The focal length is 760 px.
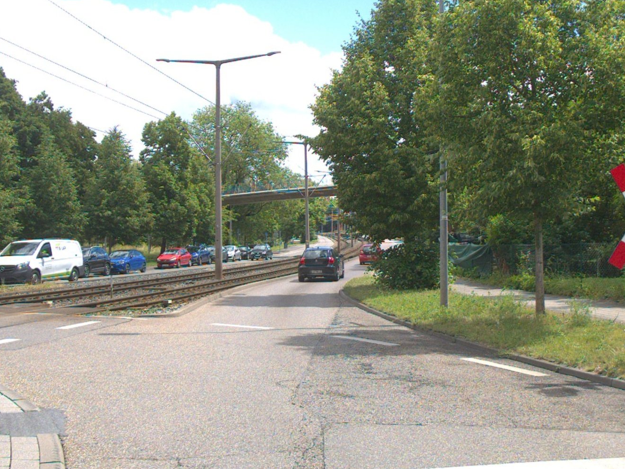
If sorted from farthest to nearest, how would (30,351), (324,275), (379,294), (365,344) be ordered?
(324,275), (379,294), (365,344), (30,351)

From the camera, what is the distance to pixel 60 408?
7.17 metres

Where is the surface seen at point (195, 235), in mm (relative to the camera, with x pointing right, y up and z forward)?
(-10593, -60, 69288)

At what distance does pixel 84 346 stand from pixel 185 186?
57.0 m

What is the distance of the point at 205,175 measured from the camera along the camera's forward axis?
254 ft

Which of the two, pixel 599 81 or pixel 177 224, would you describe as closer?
pixel 599 81

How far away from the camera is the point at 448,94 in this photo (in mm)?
14085

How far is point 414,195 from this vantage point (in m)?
23.1

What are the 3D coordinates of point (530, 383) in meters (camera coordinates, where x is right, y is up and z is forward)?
(2.48, -1.61, 8.67)

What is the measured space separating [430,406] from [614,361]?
304cm

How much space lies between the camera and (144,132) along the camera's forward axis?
65.5 m

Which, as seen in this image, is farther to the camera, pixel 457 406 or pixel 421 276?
pixel 421 276

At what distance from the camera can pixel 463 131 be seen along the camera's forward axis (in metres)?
14.1

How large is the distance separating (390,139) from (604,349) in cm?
1568

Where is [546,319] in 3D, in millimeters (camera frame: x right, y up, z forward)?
(3899, -1344, 12696)

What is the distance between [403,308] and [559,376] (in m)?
7.17

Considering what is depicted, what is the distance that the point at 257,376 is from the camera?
906 cm

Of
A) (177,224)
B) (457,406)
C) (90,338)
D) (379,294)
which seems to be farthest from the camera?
(177,224)

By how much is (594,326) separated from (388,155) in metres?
10.4

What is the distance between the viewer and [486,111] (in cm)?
1286

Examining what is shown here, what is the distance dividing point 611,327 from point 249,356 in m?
5.44

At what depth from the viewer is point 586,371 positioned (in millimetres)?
9313

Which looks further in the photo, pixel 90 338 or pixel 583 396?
pixel 90 338
